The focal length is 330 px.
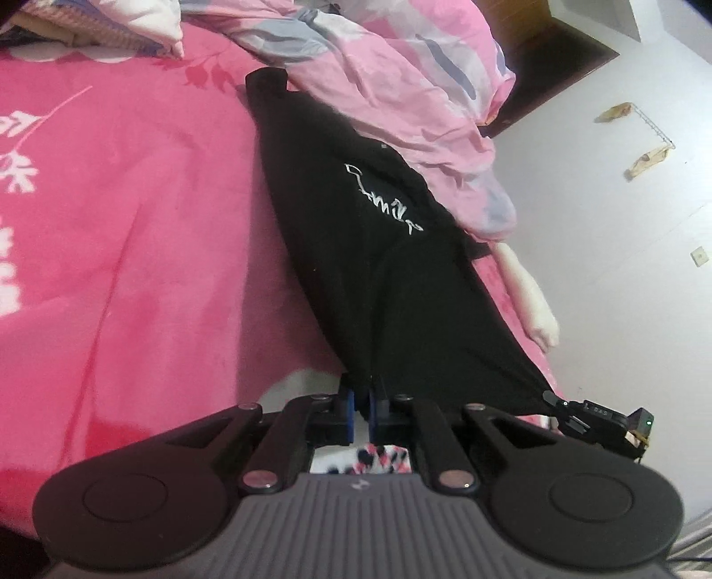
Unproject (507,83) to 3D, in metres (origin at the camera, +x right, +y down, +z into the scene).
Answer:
(0.520, -0.760, 0.885)

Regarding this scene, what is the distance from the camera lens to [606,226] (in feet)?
4.56

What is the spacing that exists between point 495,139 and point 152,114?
2.38 m

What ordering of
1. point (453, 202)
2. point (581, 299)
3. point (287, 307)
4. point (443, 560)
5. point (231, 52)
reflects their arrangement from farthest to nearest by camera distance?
point (581, 299), point (453, 202), point (231, 52), point (287, 307), point (443, 560)

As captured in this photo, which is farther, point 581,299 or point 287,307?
point 581,299

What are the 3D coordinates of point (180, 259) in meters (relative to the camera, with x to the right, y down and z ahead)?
(-0.117, -0.028, 0.197)

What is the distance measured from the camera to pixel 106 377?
0.430ft

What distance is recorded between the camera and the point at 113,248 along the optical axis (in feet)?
0.53

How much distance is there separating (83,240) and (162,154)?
11.5 centimetres

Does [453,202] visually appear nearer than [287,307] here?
No

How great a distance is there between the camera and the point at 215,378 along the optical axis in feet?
0.59

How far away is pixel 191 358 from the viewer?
0.574 ft

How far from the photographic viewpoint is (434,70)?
72.2cm

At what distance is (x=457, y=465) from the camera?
0.07 m

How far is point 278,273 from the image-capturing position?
0.26m

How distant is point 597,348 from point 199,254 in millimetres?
1734

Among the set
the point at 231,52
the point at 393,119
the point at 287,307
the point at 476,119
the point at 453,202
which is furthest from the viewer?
the point at 476,119

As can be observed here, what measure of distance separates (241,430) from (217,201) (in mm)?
221

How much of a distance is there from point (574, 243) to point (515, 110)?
3.712ft

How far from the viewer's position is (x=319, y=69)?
1.614 ft

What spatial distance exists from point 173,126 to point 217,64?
217 mm

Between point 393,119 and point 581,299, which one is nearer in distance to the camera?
point 393,119

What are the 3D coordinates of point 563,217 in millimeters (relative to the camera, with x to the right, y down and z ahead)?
(1169, -488, 1586)
